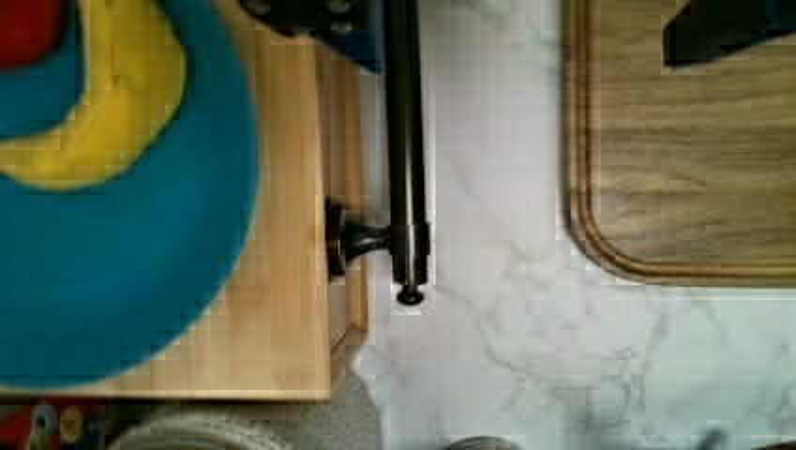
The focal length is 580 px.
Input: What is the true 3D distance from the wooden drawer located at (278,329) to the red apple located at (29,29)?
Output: Around 7.2 inches, point to point.
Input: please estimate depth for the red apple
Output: I'd estimate 10.3 inches.
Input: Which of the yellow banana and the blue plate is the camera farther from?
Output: The blue plate.
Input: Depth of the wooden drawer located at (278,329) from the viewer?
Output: Looks like 11.8 inches.
